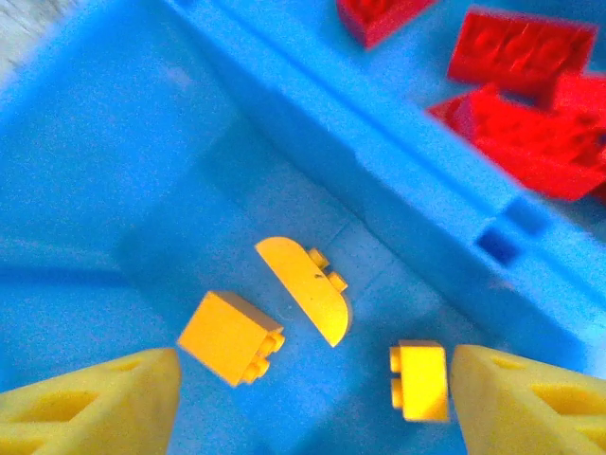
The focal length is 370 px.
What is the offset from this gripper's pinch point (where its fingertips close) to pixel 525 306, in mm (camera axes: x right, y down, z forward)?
(59, -13, 8)

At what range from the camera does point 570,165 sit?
0.527 feet

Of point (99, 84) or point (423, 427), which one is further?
point (423, 427)

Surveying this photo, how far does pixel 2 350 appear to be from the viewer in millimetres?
130

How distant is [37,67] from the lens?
0.467 ft

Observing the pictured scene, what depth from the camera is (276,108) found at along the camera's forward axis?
145 millimetres

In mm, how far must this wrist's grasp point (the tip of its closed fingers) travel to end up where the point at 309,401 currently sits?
128

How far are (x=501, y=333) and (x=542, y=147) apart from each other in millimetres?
87

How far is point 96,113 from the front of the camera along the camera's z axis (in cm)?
16.9

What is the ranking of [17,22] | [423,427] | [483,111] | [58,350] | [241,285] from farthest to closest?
[17,22] > [241,285] > [423,427] > [483,111] > [58,350]

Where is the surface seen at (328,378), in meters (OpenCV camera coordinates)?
(0.011, 0.083, 0.206)

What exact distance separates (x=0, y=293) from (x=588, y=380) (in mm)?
196

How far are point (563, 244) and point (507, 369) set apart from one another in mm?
40

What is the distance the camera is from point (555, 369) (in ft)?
0.243

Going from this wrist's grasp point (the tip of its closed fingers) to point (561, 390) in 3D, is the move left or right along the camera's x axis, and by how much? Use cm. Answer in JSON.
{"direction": "right", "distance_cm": 4.6}

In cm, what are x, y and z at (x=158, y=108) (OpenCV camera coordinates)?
(-7.7, -6.2, 19.1)

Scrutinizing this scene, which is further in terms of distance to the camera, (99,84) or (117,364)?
(99,84)

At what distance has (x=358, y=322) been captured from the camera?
207 millimetres

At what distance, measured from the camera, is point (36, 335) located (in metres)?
0.146

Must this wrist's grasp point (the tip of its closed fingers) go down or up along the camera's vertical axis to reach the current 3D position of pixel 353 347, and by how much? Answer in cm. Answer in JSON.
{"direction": "down", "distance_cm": 3.1}

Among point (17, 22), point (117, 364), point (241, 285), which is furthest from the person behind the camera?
point (17, 22)

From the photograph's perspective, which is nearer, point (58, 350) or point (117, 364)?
point (117, 364)

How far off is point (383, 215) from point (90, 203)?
0.158 metres

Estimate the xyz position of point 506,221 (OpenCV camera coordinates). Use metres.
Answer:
(0.053, -0.002, 0.099)

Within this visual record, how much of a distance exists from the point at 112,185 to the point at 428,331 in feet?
0.624

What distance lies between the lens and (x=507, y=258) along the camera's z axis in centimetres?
9.8

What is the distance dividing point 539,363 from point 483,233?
36 millimetres
